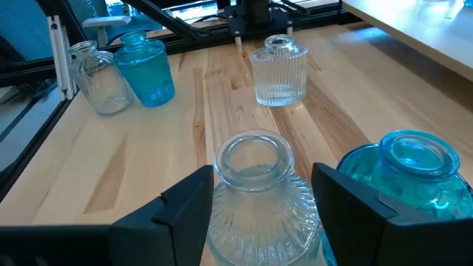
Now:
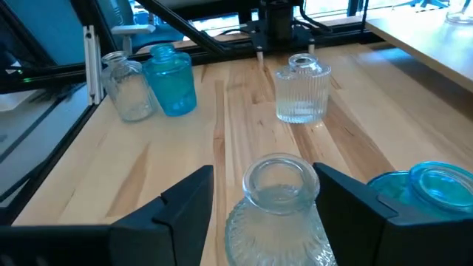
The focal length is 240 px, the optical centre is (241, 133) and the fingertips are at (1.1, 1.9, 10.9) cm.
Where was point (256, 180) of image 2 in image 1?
[229, 158]
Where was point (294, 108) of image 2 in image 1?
[273, 92]
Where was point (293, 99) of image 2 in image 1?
[271, 82]
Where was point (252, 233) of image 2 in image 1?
[229, 213]
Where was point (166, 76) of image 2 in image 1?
[140, 65]
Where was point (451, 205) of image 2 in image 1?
[420, 171]
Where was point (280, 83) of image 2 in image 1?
[257, 65]
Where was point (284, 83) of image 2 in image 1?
[262, 66]
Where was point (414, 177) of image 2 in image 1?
[385, 147]
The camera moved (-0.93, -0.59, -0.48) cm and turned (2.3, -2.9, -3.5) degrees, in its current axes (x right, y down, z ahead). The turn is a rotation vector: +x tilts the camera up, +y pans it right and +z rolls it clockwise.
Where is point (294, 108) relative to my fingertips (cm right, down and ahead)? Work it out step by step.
Match in image 1: (273, 92)
Lens distortion: small
With the camera's turn undone = (273, 92) rotated by (-2.3, 2.9, 3.5) degrees = (287, 104)
Disparity in x = 287 − 294 = -7 px, too small to triangulate
Estimated depth ≈ 31.4 cm
Right of the camera = (x − centre x) × depth ÷ focal length = (294 − 241) × 31.4 ÷ 240 = 6.9 cm
Down from the camera = (y − centre y) × depth ÷ focal length = (108 − 133) × 31.4 ÷ 240 = -3.3 cm
From the fingertips = (right, down, depth) − fingertips = (6.9, -3.3, 31.4) − (1.1, 1.9, 10.9) = (5.8, -5.2, 20.5) cm
Between the fingers? no
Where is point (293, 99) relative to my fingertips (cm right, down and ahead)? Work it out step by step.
Match in image 1: (271, 82)
Lens distortion: small
With the camera's turn undone = (271, 82) rotated by (-2.3, 2.9, 3.5) degrees = (286, 94)
Disparity in x = 286 − 293 = -7 px, too small to triangulate
Estimated depth ≈ 30.6 cm
Right of the camera = (x − centre x) × depth ÷ focal length = (293 − 241) × 30.6 ÷ 240 = 6.6 cm
Down from the camera = (y − centre y) × depth ÷ focal length = (99 − 133) × 30.6 ÷ 240 = -4.3 cm
From the fingertips = (right, down, depth) − fingertips = (6.6, -4.3, 30.6) − (1.1, 1.9, 10.9) = (5.5, -6.2, 19.7) cm
Between the fingers? no
